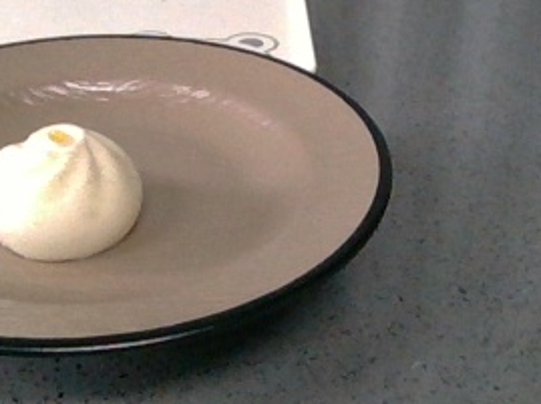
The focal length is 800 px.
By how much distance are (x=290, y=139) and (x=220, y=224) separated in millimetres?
54

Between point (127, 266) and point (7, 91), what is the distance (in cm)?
13.4

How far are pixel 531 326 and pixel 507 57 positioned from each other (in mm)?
277

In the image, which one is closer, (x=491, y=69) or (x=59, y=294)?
(x=59, y=294)

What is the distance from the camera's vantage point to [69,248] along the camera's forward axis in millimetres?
278

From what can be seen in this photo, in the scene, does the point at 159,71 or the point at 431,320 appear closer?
the point at 431,320

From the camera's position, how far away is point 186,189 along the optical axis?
0.33 meters

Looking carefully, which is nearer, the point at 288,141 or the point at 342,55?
the point at 288,141

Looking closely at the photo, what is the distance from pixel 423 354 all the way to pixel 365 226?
55 millimetres

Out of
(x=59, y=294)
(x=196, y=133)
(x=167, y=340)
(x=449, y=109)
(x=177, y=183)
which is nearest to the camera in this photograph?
(x=167, y=340)

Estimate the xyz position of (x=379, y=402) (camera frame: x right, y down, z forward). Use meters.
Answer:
(0.035, 0.066, 0.267)

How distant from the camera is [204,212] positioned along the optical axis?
32.1cm

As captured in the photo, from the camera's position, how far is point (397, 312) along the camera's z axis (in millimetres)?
307

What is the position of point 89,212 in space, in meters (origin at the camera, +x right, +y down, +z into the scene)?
(-0.063, 0.003, 0.275)

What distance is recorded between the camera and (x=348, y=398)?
26.8cm

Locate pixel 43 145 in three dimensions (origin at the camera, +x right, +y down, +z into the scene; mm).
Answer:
(-81, -20, 280)

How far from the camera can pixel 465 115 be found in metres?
0.46

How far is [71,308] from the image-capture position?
24.0cm

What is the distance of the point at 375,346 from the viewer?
0.29 m

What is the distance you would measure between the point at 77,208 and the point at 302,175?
0.09m

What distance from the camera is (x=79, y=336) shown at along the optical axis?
217 millimetres

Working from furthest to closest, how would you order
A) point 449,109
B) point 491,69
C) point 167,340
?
point 491,69
point 449,109
point 167,340

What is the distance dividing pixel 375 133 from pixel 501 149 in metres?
0.13
